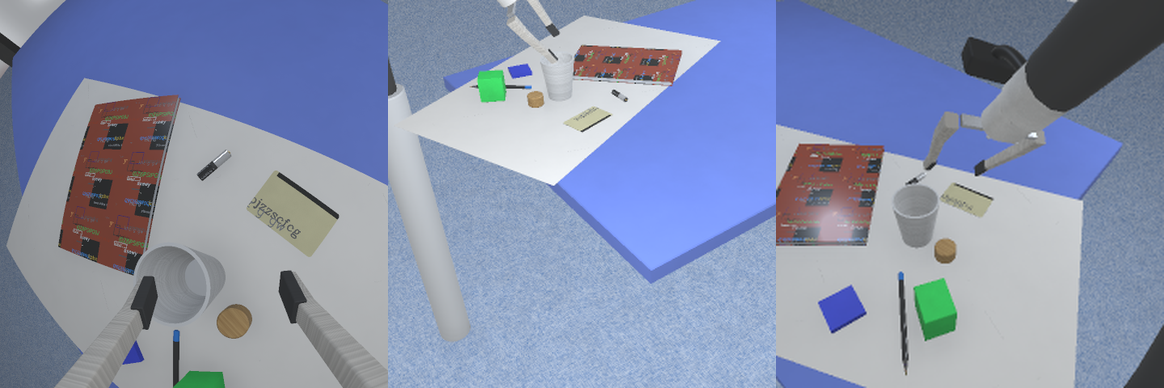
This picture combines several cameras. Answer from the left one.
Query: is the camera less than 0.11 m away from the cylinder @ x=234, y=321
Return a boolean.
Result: False
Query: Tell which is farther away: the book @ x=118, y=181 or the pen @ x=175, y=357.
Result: The book
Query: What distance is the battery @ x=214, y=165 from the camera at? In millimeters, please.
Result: Around 274 mm
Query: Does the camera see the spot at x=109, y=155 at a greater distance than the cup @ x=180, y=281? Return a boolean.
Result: True
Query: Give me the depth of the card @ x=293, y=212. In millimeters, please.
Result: Around 238 mm
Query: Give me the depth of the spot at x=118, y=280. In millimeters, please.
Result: Around 300 mm
